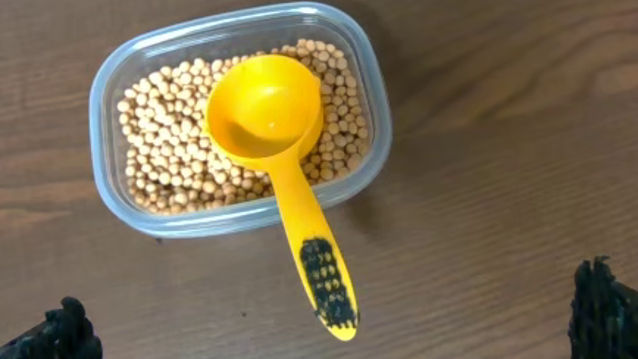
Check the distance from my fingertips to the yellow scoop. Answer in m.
roughly 0.202 m
